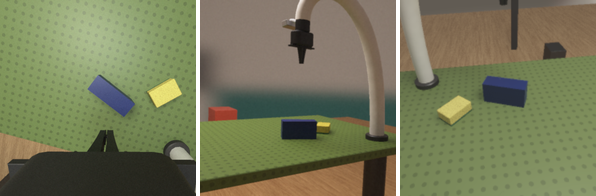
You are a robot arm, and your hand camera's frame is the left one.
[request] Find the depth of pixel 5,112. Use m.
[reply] 0.50 m
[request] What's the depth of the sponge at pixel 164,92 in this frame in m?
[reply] 0.38 m
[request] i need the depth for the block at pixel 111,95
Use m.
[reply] 0.37 m
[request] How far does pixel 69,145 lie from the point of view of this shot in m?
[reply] 0.50 m
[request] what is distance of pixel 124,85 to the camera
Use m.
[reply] 0.43 m
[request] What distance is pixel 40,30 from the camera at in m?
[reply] 0.43 m
